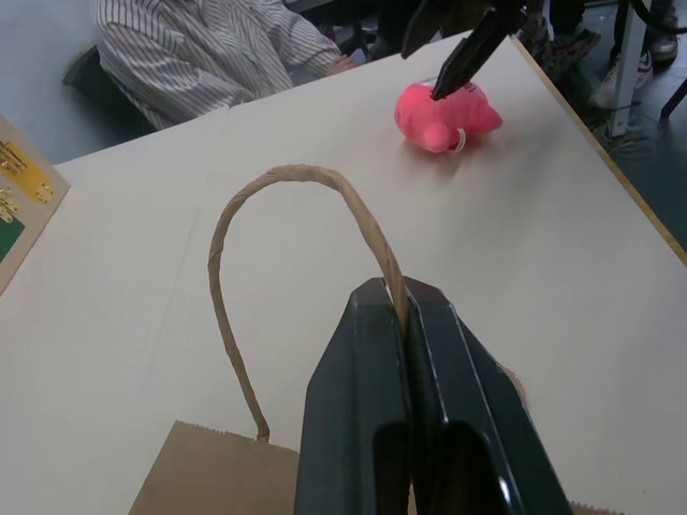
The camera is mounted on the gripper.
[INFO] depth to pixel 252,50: 99.7 cm
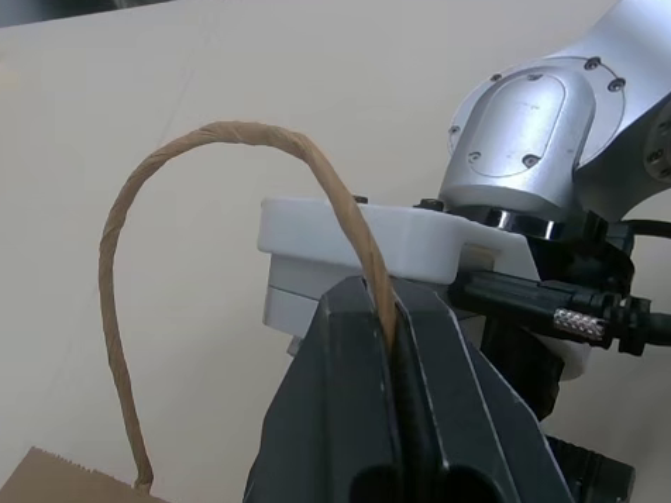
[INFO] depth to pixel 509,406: 6.5 cm
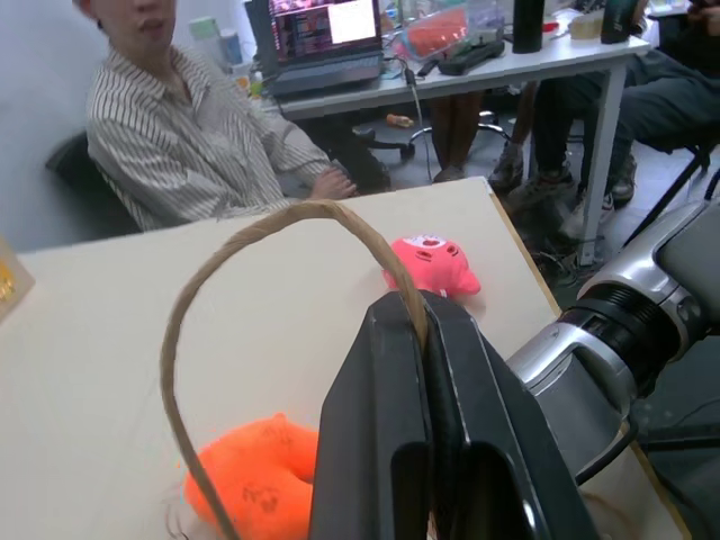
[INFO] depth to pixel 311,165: 111.8 cm
